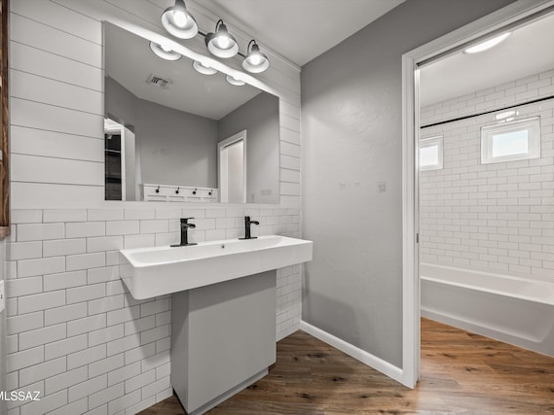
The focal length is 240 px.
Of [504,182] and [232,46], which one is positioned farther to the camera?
[504,182]

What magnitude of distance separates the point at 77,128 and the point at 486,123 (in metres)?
4.21

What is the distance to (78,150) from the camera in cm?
123

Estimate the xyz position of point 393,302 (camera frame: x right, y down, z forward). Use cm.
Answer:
(87, 71, 182)

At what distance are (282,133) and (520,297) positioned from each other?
2.61 metres

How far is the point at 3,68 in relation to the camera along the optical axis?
98 cm

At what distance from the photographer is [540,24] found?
6.42 feet

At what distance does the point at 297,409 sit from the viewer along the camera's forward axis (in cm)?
149

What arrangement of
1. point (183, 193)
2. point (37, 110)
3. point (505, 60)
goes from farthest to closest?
point (505, 60)
point (183, 193)
point (37, 110)

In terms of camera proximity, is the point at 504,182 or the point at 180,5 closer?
the point at 180,5

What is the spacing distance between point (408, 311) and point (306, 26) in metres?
2.33

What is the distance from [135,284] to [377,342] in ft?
5.95

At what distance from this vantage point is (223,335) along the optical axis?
1.49m

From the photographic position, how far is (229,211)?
6.30 feet

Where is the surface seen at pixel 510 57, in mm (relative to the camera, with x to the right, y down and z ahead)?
(2280, -1471, 2434)

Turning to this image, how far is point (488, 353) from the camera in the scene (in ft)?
7.03

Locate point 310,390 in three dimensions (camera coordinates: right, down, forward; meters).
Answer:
(0.22, 1.26, 1.65)

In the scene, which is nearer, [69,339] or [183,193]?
[69,339]

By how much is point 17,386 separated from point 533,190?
4547 millimetres

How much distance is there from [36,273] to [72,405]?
73 centimetres

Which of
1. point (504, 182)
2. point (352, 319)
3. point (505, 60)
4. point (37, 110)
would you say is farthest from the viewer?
point (504, 182)

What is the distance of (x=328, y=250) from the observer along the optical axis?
2263mm

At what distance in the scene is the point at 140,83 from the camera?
4.98 ft
